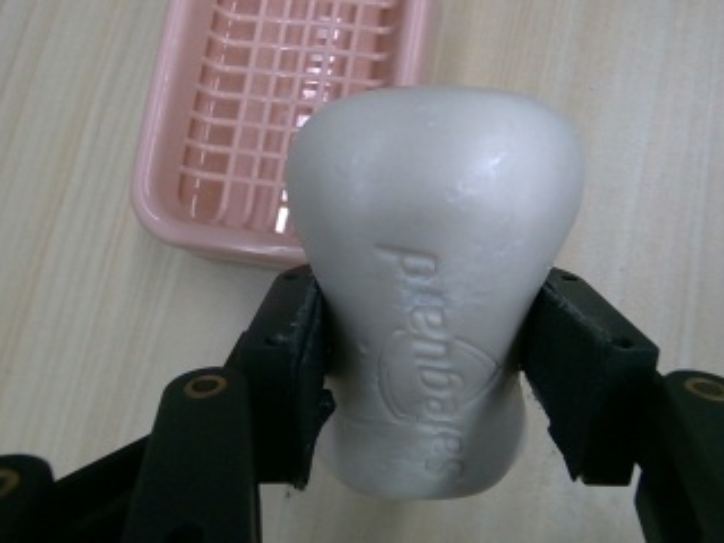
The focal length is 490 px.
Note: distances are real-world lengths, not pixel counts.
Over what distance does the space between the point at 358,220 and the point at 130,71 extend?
0.551 ft

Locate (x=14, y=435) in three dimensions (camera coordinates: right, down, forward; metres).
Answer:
(-0.129, 0.061, 0.188)

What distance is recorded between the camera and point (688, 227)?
16.4 cm

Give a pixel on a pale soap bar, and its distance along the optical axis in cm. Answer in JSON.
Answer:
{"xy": [435, 281], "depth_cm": 7.9}

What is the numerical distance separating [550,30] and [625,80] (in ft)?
0.107

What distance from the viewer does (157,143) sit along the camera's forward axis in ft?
0.524

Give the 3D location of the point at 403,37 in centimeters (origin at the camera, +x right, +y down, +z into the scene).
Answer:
(1.3, -7.3, 15.3)

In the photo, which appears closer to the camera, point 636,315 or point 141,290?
point 636,315

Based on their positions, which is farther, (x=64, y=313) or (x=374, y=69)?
(x=64, y=313)

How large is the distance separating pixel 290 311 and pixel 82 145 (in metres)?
0.162

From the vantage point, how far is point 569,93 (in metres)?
0.174

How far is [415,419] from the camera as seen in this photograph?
8.8 cm

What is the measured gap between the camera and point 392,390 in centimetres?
8.7

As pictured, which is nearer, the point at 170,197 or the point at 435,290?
the point at 435,290

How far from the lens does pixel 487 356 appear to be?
8.5 centimetres

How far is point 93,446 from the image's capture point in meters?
0.183

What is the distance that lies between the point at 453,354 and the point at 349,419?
0.080 ft

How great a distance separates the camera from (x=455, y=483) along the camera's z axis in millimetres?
92
